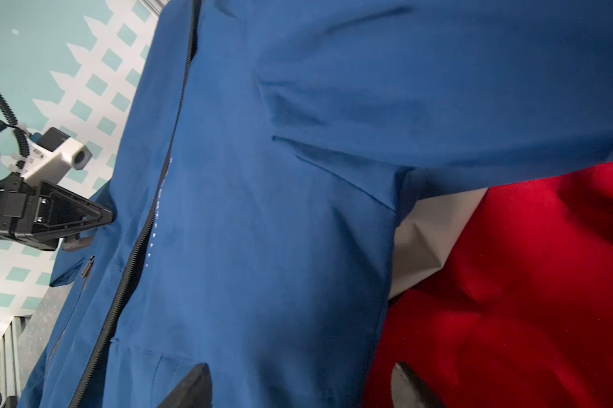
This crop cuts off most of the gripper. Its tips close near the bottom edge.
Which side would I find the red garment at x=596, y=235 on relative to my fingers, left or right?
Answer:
Right
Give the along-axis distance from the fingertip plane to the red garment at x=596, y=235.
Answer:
2.9 cm
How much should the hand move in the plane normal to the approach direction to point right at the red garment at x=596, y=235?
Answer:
Right 11.0 cm, up 4.0 cm
